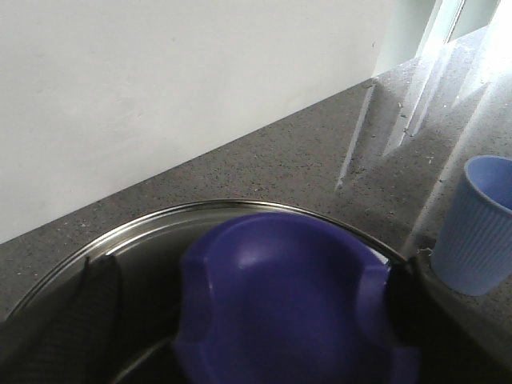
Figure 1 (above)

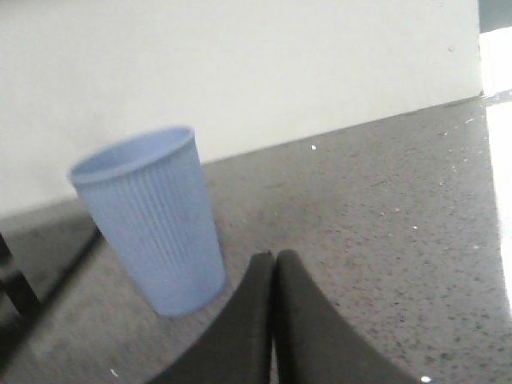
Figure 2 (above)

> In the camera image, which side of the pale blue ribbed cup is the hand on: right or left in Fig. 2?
right
